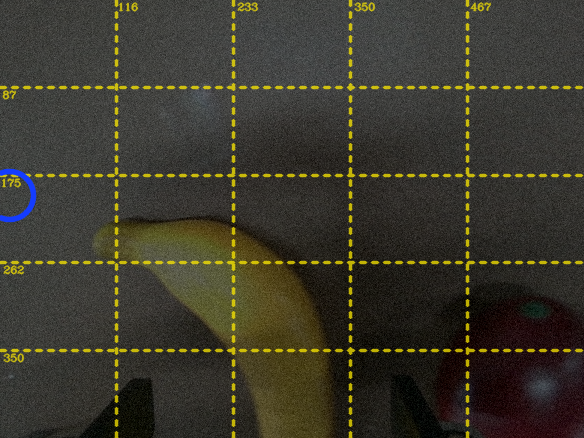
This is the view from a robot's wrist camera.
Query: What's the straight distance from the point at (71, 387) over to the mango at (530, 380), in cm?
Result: 20.8 centimetres
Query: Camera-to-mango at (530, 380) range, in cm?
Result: 13.1 centimetres
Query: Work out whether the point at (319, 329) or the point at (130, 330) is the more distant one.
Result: The point at (130, 330)
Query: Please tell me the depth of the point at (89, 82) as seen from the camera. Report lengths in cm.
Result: 16.3 centimetres
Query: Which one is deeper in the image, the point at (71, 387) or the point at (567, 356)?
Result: The point at (71, 387)
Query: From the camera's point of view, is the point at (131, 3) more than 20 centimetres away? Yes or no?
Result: No
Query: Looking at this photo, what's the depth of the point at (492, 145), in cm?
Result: 15.9 centimetres
